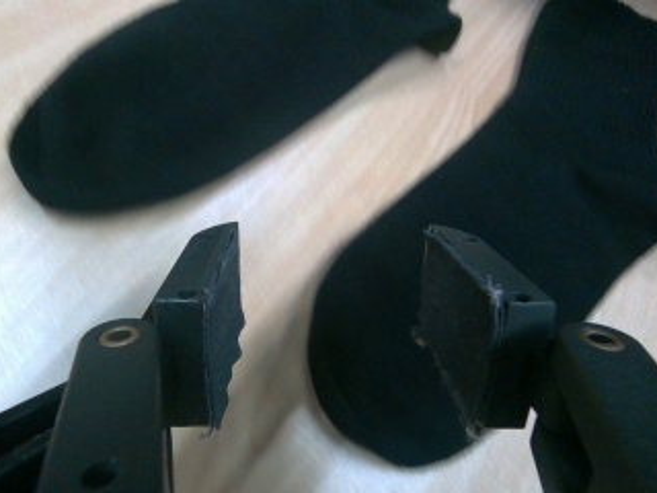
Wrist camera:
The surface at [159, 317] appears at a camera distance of 7.3 centimeters.
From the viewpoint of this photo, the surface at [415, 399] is 13.9 centimeters away.
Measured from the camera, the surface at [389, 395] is 13.7 centimeters away.
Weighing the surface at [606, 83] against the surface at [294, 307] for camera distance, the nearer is the surface at [294, 307].
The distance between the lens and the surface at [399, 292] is 15.1 centimeters.
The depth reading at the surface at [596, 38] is 23.4 centimeters.
